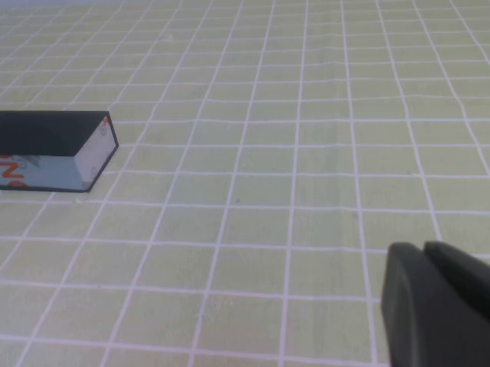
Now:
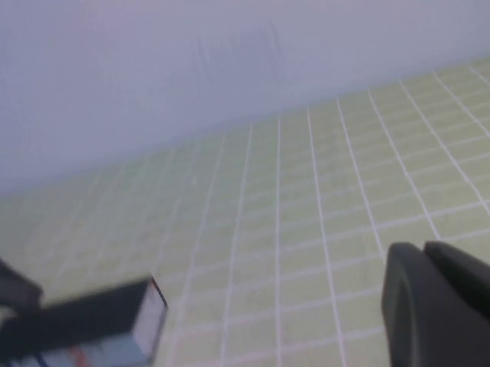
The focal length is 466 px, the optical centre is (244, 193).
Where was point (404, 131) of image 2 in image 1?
[402, 38]
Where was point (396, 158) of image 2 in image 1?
[387, 61]
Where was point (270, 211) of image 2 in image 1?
[245, 82]
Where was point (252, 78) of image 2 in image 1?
out of view
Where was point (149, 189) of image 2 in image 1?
[118, 32]
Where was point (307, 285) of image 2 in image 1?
[267, 158]
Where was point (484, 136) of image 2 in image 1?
[478, 62]
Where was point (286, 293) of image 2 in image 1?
[245, 160]
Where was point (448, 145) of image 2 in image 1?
[441, 61]
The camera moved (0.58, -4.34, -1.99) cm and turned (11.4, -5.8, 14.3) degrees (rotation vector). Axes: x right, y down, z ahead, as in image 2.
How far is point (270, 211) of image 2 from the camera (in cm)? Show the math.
In image 1: (245, 82)
Lens distortion: small
Corrected for the turn = (245, 82) rotated by (-11.4, 5.8, -14.3) degrees = (276, 173)
Parallax in y = 173 - 211 = -38 px
Pixels from centre = 173 - 193 = -20 px
Depth = (focal length * move down - pixels from centre * move ahead) / parallax = (466 * (-4.34) - (-20) * (-1.99)) / (-38) = (-2022.44 - 39.8) / (-38) = -2062.24 / (-38) = 54.3 cm
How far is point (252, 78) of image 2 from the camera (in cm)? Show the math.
In image 1: out of view, so can't triangulate
Depth by eye ~ 75.8 cm
